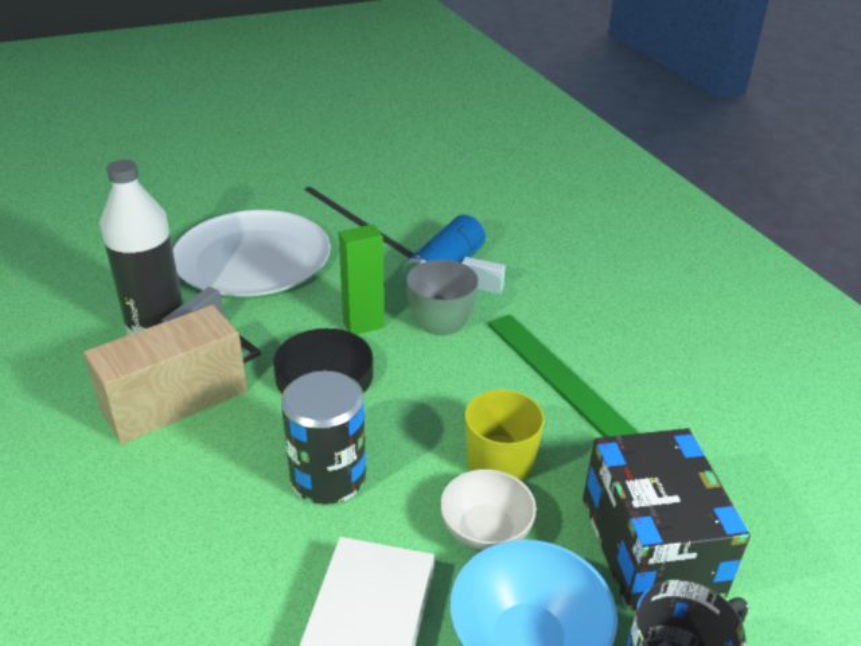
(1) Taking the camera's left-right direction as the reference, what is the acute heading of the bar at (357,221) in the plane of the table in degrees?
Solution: 49 deg
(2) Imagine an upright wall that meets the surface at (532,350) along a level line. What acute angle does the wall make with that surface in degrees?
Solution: 89 deg
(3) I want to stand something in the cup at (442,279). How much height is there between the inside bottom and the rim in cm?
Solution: 6 cm
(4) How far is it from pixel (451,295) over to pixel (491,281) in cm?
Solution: 6 cm
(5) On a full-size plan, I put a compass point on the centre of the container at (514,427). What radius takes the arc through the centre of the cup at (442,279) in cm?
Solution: 24 cm
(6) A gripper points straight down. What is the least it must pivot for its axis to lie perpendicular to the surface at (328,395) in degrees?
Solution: 0 deg
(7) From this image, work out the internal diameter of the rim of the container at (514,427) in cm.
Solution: 7 cm
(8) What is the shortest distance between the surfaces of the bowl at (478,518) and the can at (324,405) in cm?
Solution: 8 cm
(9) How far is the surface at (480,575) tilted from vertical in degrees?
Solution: 38 deg
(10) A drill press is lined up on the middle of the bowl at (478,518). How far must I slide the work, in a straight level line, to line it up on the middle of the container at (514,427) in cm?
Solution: 9 cm
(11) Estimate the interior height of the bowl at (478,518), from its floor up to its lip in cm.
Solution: 3 cm
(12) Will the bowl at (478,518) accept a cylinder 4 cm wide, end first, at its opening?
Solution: Yes
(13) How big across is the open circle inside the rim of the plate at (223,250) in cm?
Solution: 20 cm
